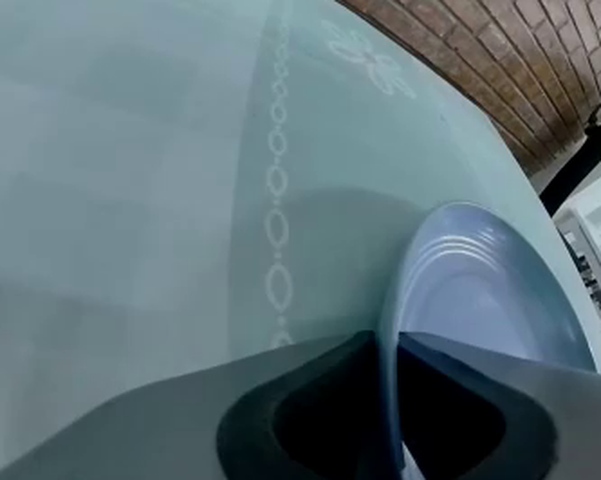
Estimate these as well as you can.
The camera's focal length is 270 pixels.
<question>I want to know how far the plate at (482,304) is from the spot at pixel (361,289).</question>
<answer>9.2 cm</answer>
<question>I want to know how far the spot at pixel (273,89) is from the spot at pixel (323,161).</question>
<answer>6.6 cm</answer>
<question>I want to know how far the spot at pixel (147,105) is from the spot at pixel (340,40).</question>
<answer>26.6 cm</answer>
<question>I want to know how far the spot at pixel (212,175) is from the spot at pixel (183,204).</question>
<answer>2.1 cm</answer>
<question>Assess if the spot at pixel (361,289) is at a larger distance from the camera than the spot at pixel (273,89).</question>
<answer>no</answer>
